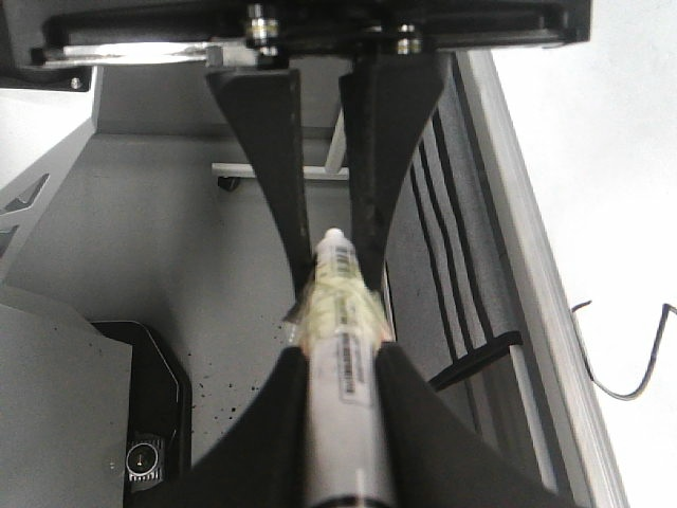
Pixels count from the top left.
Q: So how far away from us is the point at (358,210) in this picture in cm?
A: 15.1
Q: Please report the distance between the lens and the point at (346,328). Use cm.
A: 10.9
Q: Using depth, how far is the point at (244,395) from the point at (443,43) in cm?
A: 102.9
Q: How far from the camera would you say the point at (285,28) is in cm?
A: 12.5
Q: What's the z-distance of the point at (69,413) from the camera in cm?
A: 65.5
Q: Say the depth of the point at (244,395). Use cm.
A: 106.5
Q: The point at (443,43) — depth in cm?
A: 12.9
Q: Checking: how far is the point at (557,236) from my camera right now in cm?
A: 35.4
